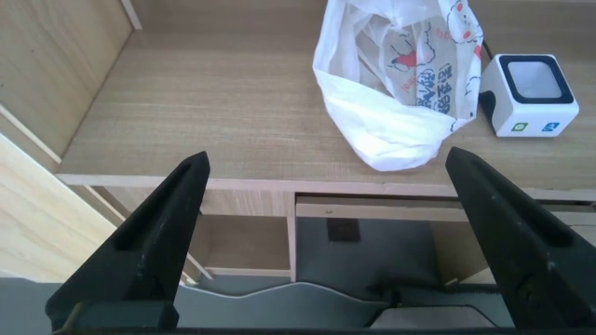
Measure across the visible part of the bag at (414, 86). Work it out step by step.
Real size ≈ 21.3 cm
Edge pixels: (318, 86), (480, 86)
Size in pixels = 480 - 318 = 162 px
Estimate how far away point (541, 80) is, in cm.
43.3
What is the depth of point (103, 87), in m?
0.48
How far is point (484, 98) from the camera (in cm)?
46.9
